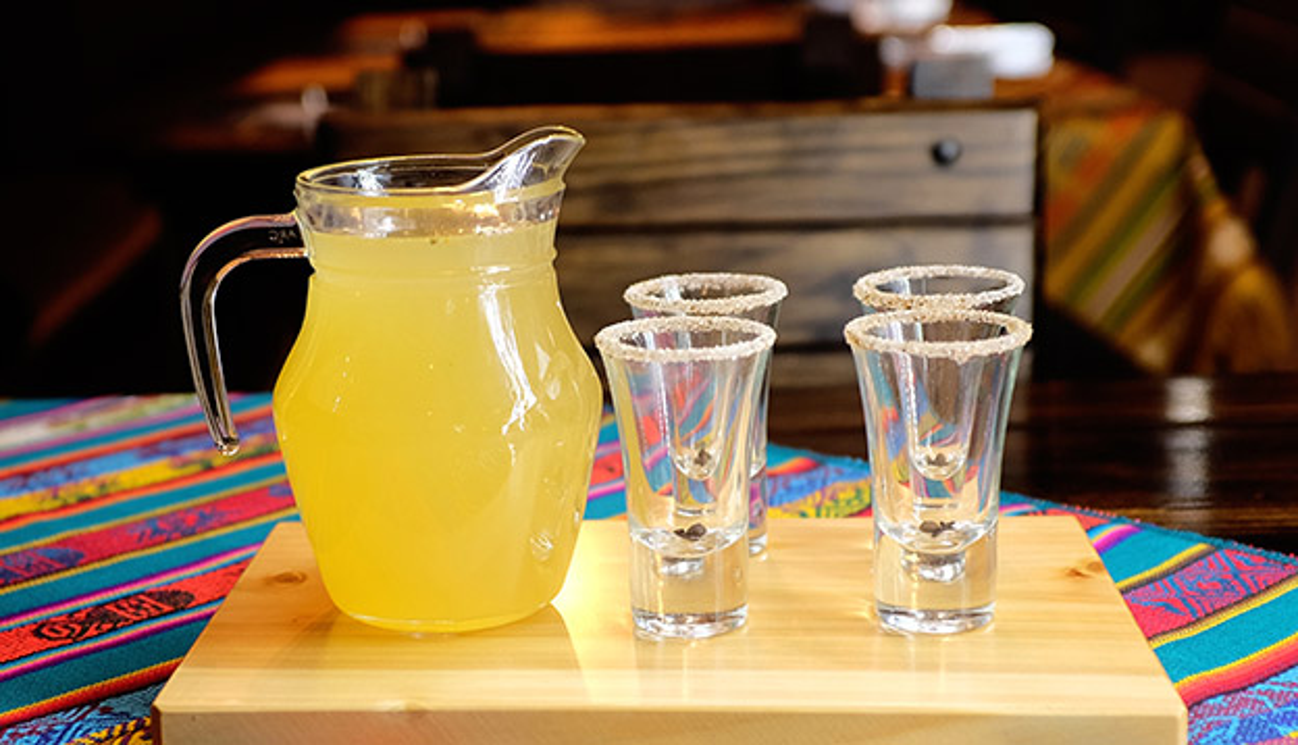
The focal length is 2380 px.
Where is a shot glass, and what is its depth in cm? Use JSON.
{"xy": [937, 458], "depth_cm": 72.2}
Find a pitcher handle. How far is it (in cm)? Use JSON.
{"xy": [204, 304], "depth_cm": 77.4}
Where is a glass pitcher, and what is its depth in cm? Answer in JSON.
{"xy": [423, 381], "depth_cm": 73.1}
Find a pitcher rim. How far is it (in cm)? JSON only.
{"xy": [435, 163], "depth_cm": 78.1}
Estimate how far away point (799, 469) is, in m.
0.993
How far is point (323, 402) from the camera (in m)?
0.740
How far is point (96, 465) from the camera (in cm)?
104.0
